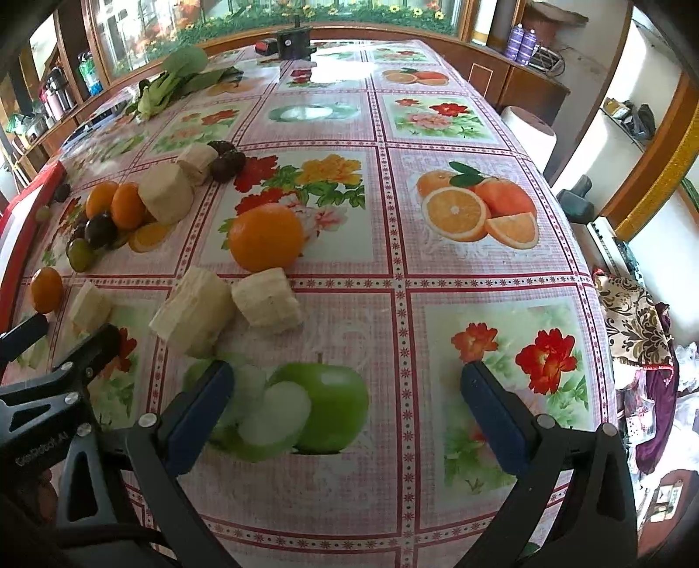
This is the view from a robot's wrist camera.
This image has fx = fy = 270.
[INFO] range to the spot at <327, 390>: 0.108 m.
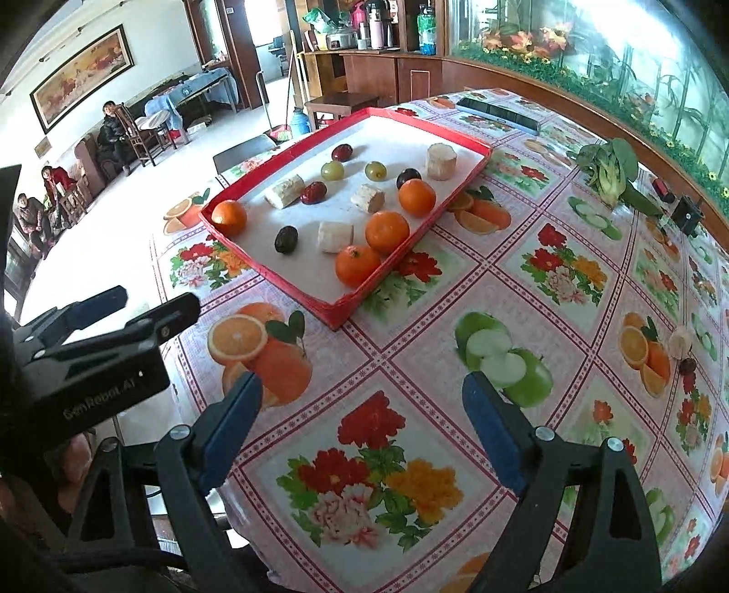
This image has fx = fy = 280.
[INFO] range to the spot at <491, 373>: 0.172 m.
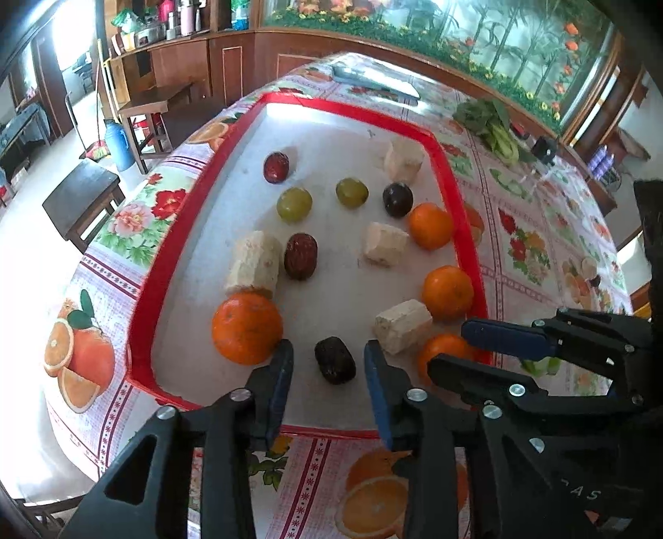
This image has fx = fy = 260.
[INFO] range to the spot at <195, 137>: 0.216 m.
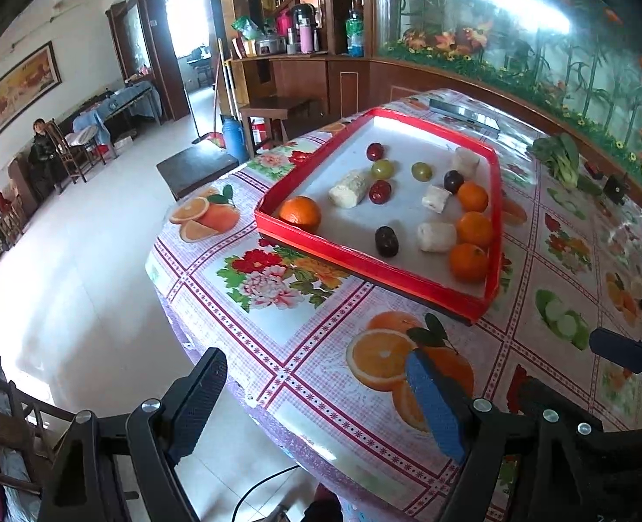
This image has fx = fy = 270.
[INFO] range to the spot at <499, 218>: 0.214 m.
